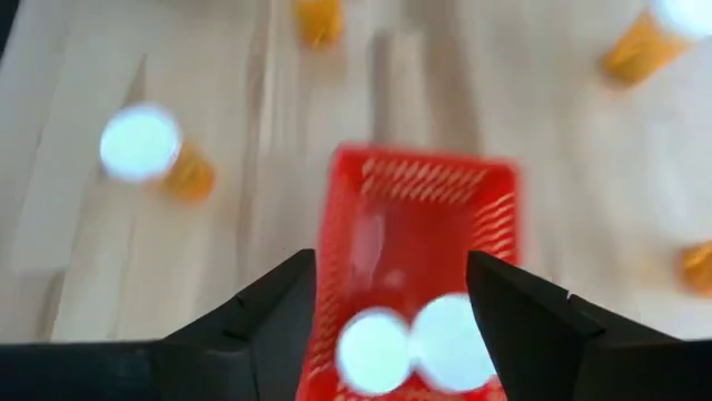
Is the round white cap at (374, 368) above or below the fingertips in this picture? The round white cap at (374, 368) appears below the fingertips in the picture.
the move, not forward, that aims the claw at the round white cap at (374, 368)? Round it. Left: 1 centimetre; down: 8 centimetres.
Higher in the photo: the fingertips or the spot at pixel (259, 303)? In the photo, the fingertips appear higher than the spot at pixel (259, 303).
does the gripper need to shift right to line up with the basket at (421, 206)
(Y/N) Y.
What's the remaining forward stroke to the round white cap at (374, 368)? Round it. 4 centimetres.
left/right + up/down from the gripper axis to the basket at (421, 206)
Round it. It's 3 centimetres right and 4 centimetres down in the gripper's frame.
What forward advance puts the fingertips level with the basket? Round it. 15 centimetres.
